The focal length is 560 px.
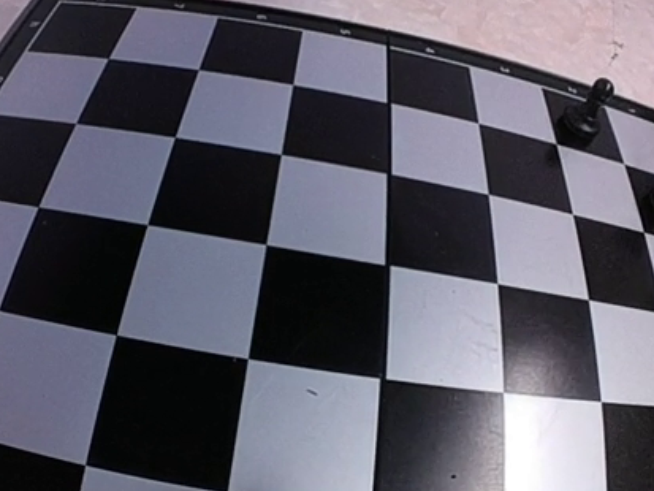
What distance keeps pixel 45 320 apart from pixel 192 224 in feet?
0.149

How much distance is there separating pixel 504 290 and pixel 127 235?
0.337ft

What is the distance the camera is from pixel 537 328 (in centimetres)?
14.6

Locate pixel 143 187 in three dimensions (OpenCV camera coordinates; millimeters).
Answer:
(-50, -16, 146)

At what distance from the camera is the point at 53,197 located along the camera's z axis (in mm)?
140

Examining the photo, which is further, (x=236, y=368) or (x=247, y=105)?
(x=247, y=105)

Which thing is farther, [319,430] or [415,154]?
[415,154]

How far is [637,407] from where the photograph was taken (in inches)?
5.47

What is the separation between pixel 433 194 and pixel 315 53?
0.068 m

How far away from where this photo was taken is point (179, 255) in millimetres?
138

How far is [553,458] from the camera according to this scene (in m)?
0.127

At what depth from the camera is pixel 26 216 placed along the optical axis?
135 mm

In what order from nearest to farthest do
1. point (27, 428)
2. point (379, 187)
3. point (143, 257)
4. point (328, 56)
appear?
point (27, 428)
point (143, 257)
point (379, 187)
point (328, 56)

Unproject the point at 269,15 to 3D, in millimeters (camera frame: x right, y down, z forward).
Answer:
(-20, -87, 199)

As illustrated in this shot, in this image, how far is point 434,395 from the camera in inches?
5.15

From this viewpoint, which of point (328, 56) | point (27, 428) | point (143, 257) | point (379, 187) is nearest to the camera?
point (27, 428)

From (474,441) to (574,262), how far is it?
0.068 meters

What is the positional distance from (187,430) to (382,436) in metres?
0.044

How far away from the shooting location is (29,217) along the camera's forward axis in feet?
0.442

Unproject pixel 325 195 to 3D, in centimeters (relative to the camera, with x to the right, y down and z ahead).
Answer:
(0.0, -1.4, 15.6)

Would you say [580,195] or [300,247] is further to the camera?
[580,195]

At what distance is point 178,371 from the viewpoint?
122mm
